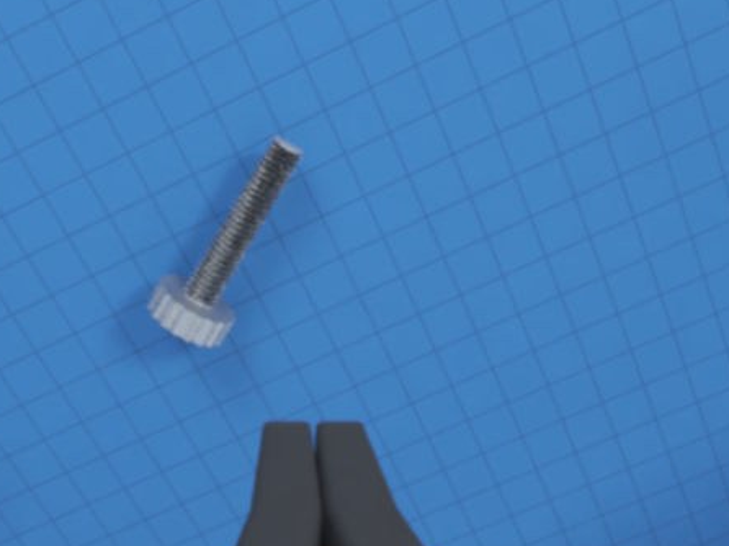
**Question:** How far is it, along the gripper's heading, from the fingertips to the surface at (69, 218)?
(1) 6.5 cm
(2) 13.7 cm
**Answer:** 2

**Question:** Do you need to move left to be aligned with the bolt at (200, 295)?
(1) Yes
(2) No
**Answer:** 1

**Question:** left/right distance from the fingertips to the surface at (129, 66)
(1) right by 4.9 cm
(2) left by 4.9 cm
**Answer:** 2

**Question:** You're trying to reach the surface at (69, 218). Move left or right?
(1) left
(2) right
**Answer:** 1

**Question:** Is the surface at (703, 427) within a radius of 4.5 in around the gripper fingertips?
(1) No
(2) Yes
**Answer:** 1

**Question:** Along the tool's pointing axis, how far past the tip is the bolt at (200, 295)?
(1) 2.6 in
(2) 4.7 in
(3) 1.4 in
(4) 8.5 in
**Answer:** 2

